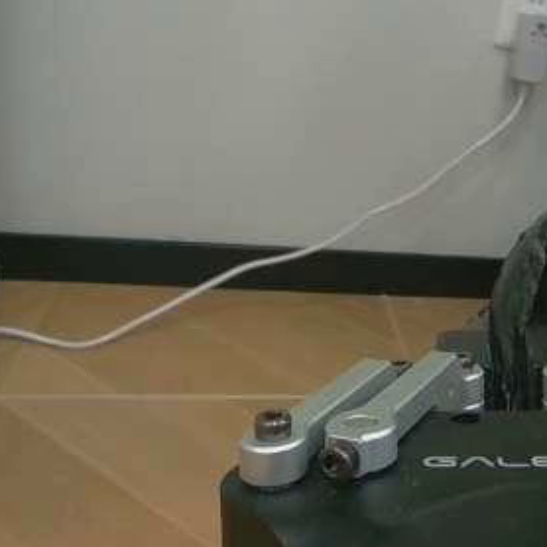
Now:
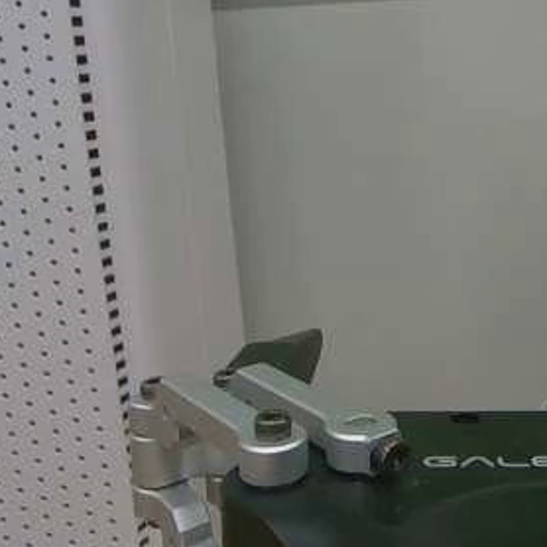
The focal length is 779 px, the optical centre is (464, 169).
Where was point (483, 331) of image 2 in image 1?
[297, 132]
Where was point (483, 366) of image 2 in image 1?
[291, 173]
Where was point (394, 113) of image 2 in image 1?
out of view
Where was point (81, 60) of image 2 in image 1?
out of view
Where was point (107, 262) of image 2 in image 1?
out of view
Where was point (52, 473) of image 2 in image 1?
out of view
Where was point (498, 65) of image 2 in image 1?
out of view
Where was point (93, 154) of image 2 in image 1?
out of view
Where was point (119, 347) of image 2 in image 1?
out of view
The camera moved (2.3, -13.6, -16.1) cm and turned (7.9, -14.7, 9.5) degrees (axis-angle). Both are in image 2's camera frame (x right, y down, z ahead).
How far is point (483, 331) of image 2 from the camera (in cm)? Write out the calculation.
Match in image 1: (297, 132)
Lens distortion: small
With the camera's turn undone = (297, 132) rotated by (-7.9, 14.7, -9.5) degrees = (504, 251)
Shift in y = 251 - 331 = -80 px
Pixels from centre = 251 - 169 = 82 px
Depth = (focal length * move down - pixels from centre * move ahead) / shift = (779 * (-13.6) - 82 * (-16.1)) / (-80) = (-10594.4 - (-1320.2)) / (-80) = -9274.2 / (-80) = 115.9 cm
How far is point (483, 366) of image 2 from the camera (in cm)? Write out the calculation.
Match in image 1: (291, 173)
Lens distortion: small
With the camera's turn undone = (291, 173) rotated by (-7.9, 14.7, -9.5) degrees = (504, 292)
Shift in y = 292 - 366 = -74 px
Pixels from centre = 292 - 169 = 123 px
Depth = (focal length * move down - pixels from centre * move ahead) / shift = (779 * (-13.6) - 123 * (-16.1)) / (-74) = (-10594.4 - (-1980.3)) / (-74) = -8614.1 / (-74) = 116.4 cm
